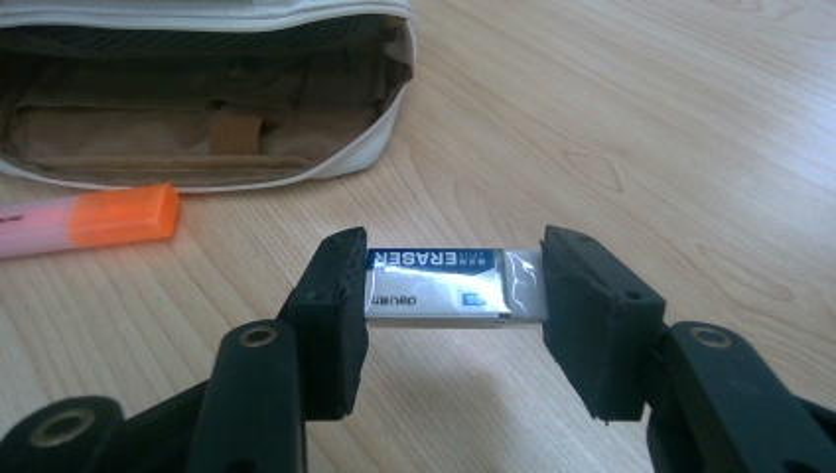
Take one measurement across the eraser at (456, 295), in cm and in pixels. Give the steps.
True size ≈ 1.6 cm
Edges: (456, 249), (456, 328)
Apparent size = 328 − 249 = 79 px
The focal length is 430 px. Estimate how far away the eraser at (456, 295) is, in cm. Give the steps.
Depth = focal length × true size ÷ apparent size = 430 × 1.6 ÷ 79 = 8.7 cm
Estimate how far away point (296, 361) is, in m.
0.06
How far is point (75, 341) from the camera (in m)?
0.17
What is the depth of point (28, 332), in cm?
17.0
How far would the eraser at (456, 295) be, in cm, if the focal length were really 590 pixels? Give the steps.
Depth = focal length × true size ÷ apparent size = 590 × 1.6 ÷ 79 = 11.9 cm
